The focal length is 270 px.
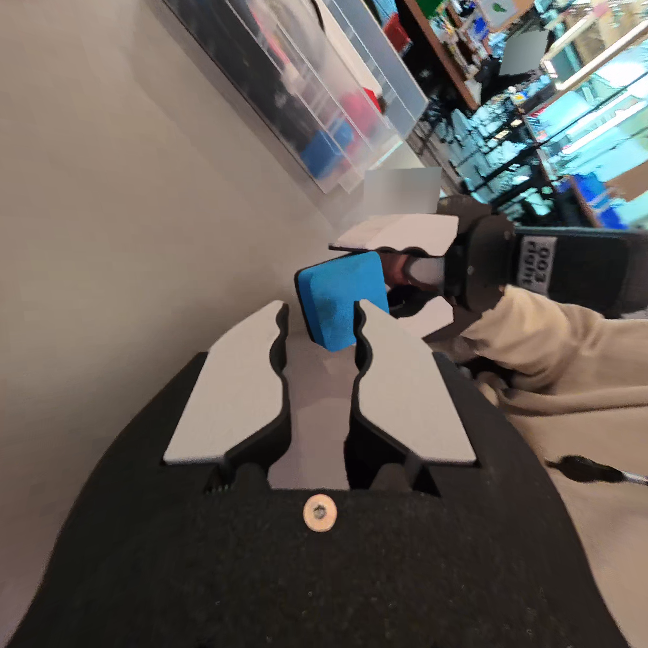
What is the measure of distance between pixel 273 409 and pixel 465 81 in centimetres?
180.3

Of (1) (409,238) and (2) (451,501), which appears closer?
(2) (451,501)

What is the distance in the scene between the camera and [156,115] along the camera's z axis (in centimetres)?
22.1

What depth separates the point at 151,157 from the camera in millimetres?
205

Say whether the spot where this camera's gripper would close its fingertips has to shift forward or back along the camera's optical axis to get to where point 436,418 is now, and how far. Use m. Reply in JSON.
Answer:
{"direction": "back", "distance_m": 0.073}

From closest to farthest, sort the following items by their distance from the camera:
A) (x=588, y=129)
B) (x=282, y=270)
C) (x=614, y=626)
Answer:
(x=614, y=626), (x=282, y=270), (x=588, y=129)

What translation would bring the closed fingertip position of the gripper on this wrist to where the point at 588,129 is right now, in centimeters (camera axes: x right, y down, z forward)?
(403.4, -295.8, 400.3)

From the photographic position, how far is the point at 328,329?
15.7 centimetres

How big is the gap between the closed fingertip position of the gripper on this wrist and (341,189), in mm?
275

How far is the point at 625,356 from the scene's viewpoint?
1.144 feet

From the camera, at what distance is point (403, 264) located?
230 mm

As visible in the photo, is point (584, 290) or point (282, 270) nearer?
point (584, 290)

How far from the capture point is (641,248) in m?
0.134

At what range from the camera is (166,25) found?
26.1 centimetres

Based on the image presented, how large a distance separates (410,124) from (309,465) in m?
0.470

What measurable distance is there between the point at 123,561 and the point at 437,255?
20.0 cm

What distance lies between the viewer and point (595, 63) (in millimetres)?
4247

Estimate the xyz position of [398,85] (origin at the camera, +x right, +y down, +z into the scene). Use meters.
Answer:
(0.105, -0.336, 0.384)

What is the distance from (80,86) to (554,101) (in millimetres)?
6628

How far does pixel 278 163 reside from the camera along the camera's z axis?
0.296 meters

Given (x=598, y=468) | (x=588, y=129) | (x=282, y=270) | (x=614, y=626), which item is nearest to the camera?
(x=614, y=626)

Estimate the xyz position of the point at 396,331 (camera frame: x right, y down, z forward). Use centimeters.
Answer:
(2.8, 0.3, 10.3)

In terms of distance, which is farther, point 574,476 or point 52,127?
point 574,476

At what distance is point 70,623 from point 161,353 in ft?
0.475

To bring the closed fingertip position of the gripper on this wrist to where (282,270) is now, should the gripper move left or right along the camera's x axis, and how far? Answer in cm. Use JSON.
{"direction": "left", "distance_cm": 3.7}

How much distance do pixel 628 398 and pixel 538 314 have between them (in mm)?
128

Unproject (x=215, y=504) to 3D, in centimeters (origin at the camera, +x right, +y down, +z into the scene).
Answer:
(-2.0, 3.3, 5.0)
